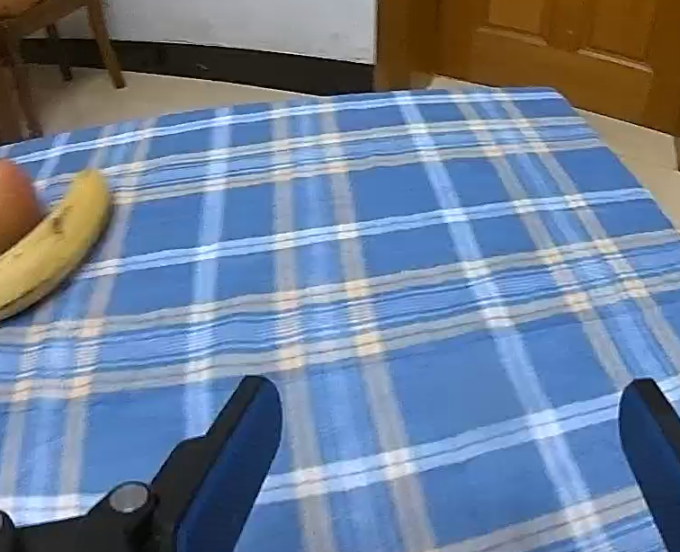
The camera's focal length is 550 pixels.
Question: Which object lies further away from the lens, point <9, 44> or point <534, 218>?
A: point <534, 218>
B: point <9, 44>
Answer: B

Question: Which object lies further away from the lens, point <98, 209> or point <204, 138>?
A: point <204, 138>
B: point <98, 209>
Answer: A

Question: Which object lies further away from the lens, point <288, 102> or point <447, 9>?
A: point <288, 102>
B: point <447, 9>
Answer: B

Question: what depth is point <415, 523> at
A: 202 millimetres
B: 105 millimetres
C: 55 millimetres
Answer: A

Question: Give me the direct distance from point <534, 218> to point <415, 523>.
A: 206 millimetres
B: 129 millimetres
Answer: A

